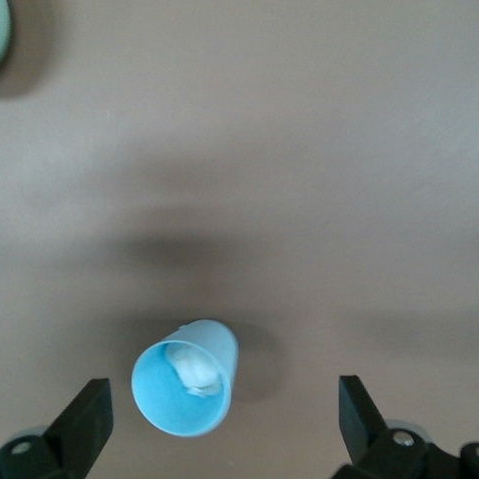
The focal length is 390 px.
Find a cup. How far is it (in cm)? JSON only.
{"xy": [183, 378], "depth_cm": 31.1}
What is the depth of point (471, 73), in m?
0.298
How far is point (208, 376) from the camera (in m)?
0.306
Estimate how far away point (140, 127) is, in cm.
34.5
